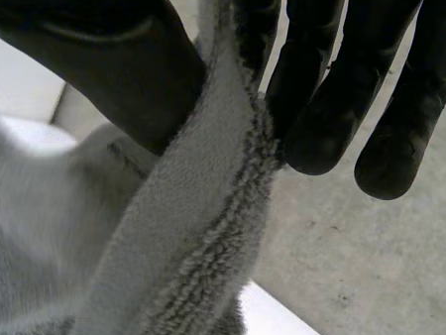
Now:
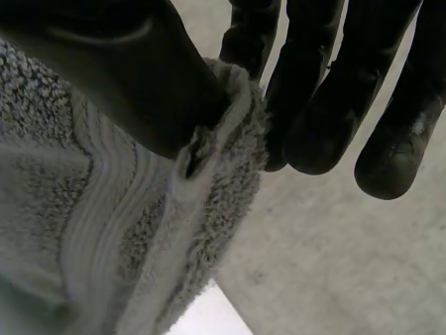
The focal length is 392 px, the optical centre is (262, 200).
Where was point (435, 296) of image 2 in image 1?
out of view
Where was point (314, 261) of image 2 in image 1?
[399, 266]
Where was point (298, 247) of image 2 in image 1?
[377, 257]
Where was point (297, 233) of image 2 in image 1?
[372, 242]
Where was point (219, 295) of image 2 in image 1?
[308, 332]
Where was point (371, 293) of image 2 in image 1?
out of view
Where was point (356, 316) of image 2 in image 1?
out of view
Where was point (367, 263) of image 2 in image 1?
out of view
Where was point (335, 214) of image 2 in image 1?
[407, 211]
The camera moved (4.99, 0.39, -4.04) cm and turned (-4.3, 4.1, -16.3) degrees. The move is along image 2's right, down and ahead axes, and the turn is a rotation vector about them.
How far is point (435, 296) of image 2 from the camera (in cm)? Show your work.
In image 1: out of view, so can't triangulate
Estimated depth ≈ 59.9 cm
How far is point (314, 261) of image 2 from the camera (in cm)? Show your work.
In image 1: (399, 266)
Lens distortion: small
Corrected for the turn = (399, 266) rotated by (4.3, -4.1, 16.3) degrees = (348, 266)
Disparity in x = 348 - 314 = 34 px
Pixels from centre = 348 - 262 = 86 px
Depth = (focal length · move right - pixels from centre · move ahead) / disparity = (392 · 4.99 - 86 · (-4.04)) / 34 = (1956.08 - (-347.44)) / 34 = 2303.52 / 34 = 67.8 cm
